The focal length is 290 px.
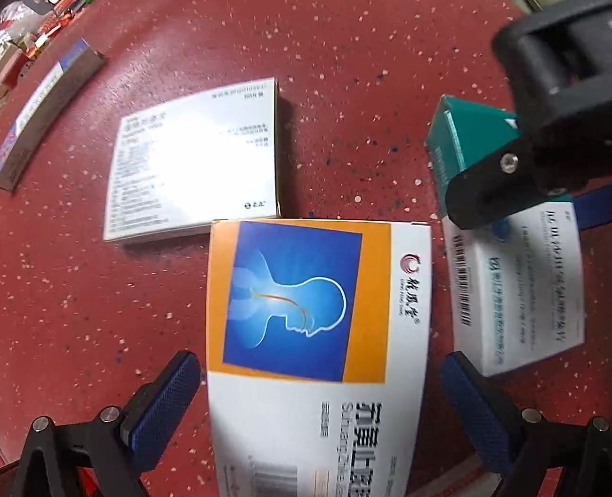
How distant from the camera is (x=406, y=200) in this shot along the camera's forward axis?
132 millimetres

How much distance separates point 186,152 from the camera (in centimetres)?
12.6

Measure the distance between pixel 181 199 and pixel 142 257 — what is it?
45mm

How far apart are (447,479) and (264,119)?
0.215 meters

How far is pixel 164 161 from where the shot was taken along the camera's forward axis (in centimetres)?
12.7

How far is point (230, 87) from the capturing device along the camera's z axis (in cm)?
12.9

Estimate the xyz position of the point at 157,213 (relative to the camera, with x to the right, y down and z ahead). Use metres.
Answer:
(-0.070, -0.017, 0.124)

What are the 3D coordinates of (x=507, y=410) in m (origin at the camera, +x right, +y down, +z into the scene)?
(0.060, 0.047, 0.060)

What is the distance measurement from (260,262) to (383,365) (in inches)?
2.32

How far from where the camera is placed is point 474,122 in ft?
0.336

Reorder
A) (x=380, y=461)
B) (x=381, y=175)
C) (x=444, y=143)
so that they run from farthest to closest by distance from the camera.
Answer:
(x=381, y=175)
(x=444, y=143)
(x=380, y=461)

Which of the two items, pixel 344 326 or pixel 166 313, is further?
pixel 166 313

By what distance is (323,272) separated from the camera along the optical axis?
10.2cm

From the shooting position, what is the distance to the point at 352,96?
0.142 m

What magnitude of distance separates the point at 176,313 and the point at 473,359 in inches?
5.55

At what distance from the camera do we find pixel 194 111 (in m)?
0.129

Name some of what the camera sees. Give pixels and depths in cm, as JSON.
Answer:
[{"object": "orange-and-blue box", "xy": [316, 368], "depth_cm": 9.8}]
